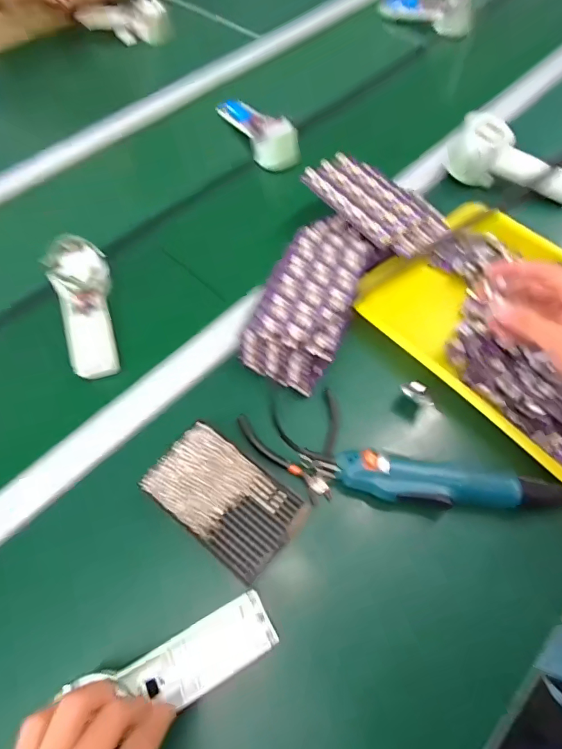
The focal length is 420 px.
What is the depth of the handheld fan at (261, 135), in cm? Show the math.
Endpoints: (229, 100), (283, 171)
True size: about 14.4 cm
Size in pixels = sqrt((283 - 229)^2 + (171 - 100)^2) = 89 px
Distance from the camera = focal length * true size / size in pixels = 420 * 14.4 / 89 = 68.0 cm
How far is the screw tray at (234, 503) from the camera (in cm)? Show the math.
Endpoints: (167, 450), (281, 549)
True size: about 14.2 cm
Size in pixels = sqrt((281 - 167)^2 + (549 - 450)^2) = 151 px
Distance from the camera = focal length * true size / size in pixels = 420 * 14.2 / 151 = 39.5 cm
